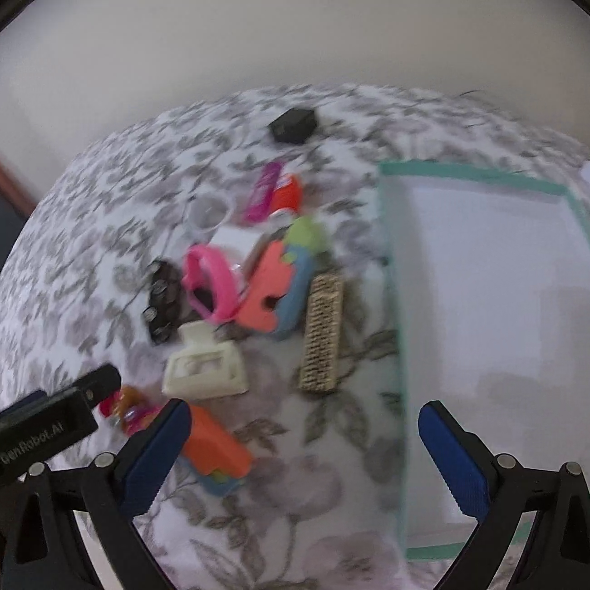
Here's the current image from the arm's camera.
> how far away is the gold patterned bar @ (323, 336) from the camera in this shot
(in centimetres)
18.4 cm.
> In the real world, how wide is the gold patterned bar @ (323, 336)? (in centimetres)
2.4 cm.
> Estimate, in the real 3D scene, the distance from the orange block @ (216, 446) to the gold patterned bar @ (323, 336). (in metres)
0.102 m.
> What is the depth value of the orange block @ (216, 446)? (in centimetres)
16.1 cm.
